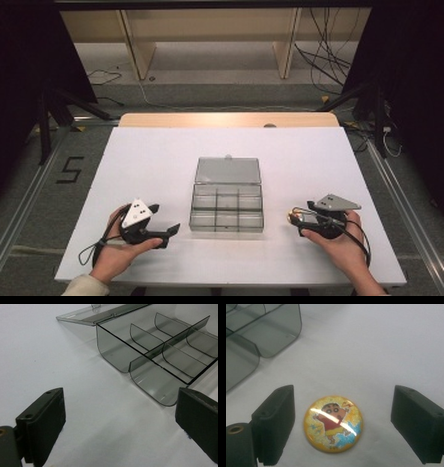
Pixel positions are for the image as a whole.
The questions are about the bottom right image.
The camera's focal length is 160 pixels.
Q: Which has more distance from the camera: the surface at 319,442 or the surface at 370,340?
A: The surface at 370,340.
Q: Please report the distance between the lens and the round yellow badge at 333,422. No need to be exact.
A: 0.12 m.
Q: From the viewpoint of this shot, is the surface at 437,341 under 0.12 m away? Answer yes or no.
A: No.
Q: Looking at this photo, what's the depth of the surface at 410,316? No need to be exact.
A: 0.22 m.
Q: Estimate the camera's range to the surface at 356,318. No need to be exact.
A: 0.21 m.
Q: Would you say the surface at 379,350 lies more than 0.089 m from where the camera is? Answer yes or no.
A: Yes.
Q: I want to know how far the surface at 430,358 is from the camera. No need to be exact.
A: 0.17 m.
